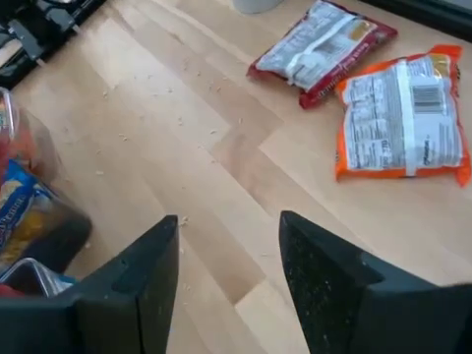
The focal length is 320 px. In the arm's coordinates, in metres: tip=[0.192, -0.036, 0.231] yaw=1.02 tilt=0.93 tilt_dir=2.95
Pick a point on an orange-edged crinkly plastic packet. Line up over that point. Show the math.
Orange-edged crinkly plastic packet: pixel (401, 139)
Going straight down, the gripper lands at: (313, 303)
Offset right in the picture ≈ 0.106 m
Offset up in the picture ≈ 0.137 m
Picture right, in the arm's axes = (cos(yaw), sin(yaw)) = (cos(1.02), sin(1.02)) = (0.523, 0.852)
Picture up, in the arm's axes = (-sin(yaw), cos(yaw)) = (-0.852, 0.523)
Move = offset right × picture right + offset up × picture up = 0.106 × (0.523, 0.852) + 0.137 × (-0.852, 0.523) = (-0.061, 0.162) m
Goal = tip + move = (0.192, -0.036) + (-0.061, 0.162) = (0.131, 0.126) m
Distance to move = √((-0.061)² + 0.162²) = 0.173 m
Lined up already (within 0.02 m)? 0.173 ≥ 0.02, so no
